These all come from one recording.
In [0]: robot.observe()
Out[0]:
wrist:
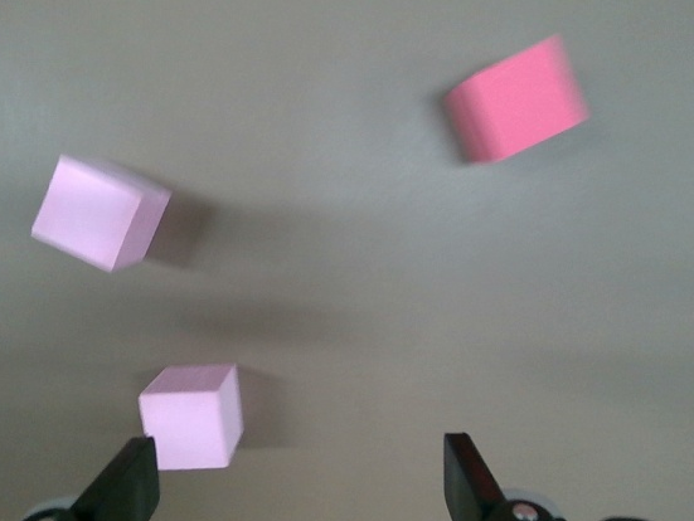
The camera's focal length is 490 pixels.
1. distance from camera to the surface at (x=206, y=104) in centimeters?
39 cm
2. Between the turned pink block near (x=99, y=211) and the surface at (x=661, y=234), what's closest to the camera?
the turned pink block near (x=99, y=211)
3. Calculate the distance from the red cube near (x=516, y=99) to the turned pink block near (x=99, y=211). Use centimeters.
30 cm
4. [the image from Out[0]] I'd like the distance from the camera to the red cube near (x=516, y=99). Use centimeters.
33 cm
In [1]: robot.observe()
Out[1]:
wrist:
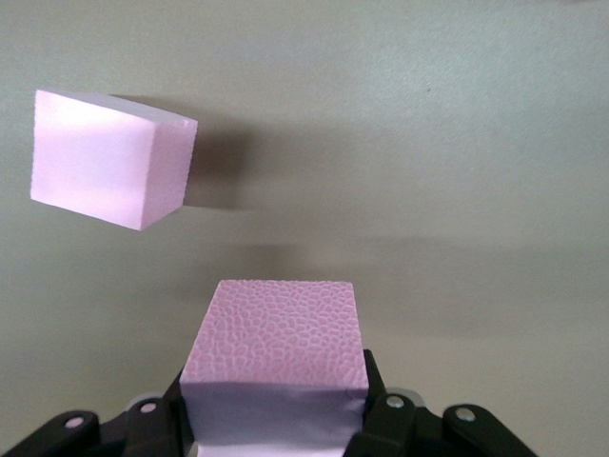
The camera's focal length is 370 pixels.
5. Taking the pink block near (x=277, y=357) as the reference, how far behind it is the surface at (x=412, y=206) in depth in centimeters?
12 cm
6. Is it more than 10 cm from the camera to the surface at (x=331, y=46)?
yes
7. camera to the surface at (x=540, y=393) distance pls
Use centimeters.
27 cm
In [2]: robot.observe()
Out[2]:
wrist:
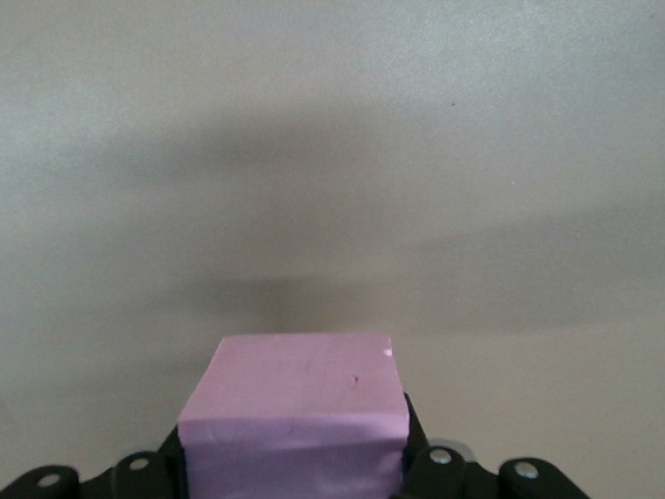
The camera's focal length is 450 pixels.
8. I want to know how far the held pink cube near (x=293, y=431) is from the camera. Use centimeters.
12 cm
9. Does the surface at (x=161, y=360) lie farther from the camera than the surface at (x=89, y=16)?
yes
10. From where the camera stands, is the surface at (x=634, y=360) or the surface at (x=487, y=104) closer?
the surface at (x=487, y=104)
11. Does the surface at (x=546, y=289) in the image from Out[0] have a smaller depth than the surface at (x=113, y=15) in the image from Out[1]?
no
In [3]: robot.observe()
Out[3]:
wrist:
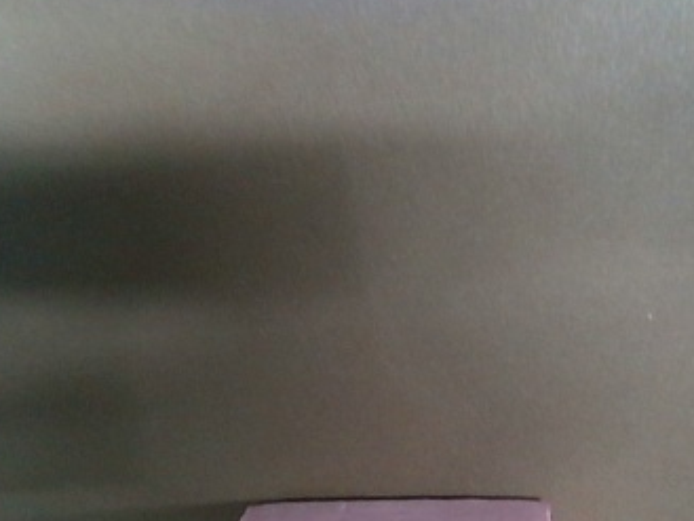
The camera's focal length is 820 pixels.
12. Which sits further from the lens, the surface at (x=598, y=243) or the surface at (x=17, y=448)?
the surface at (x=17, y=448)
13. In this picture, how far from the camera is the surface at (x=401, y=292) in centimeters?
16 cm
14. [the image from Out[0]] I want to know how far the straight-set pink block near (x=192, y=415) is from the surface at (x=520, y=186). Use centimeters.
31 cm
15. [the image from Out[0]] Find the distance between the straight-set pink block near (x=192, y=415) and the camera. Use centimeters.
36 cm
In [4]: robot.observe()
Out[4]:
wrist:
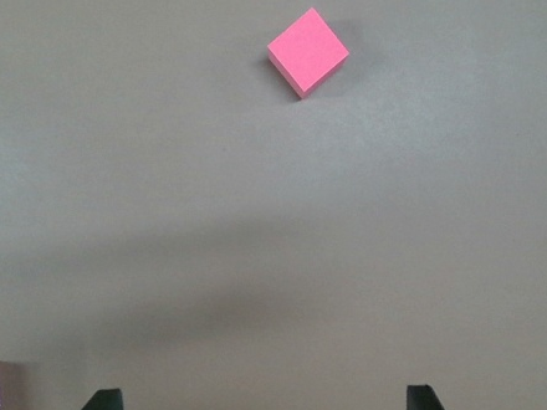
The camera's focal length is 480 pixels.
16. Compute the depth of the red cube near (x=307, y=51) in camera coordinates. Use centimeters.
47 cm
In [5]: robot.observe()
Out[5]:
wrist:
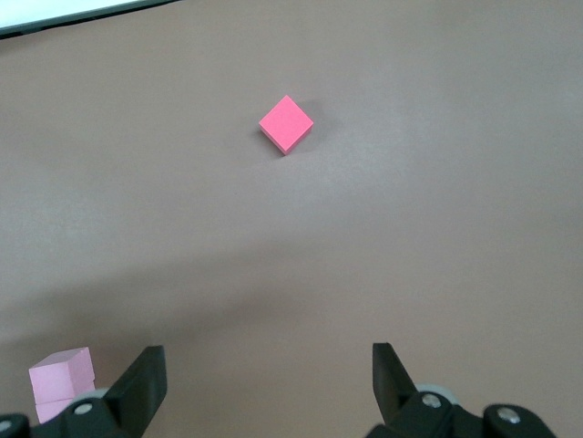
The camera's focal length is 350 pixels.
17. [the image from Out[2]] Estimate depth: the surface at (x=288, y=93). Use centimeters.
24 cm
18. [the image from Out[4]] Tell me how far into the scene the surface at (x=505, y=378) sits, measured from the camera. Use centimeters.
56 cm
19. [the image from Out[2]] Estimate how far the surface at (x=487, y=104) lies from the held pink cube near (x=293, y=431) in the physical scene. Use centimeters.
19 cm
